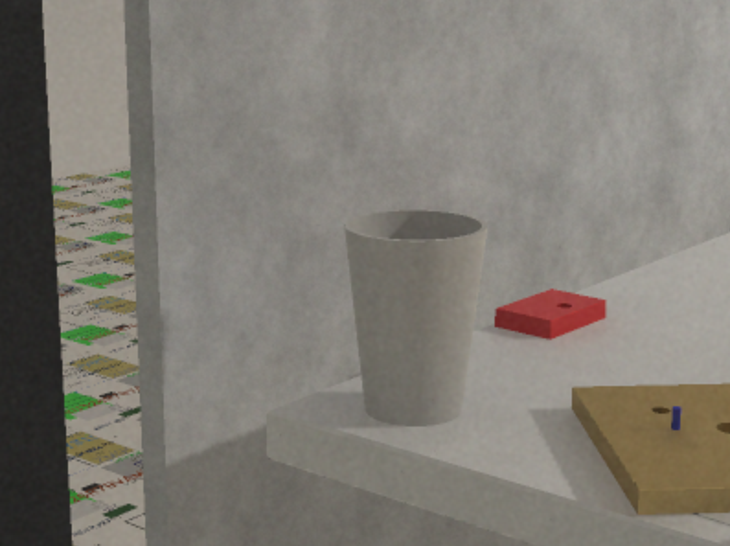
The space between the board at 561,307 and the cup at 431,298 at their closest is 13.0 cm.
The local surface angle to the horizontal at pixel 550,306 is 1 deg.
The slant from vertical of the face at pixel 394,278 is 6 deg.
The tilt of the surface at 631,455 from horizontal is 1 deg.
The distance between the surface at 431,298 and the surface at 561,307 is 22.2 cm.
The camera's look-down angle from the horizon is 15 deg.
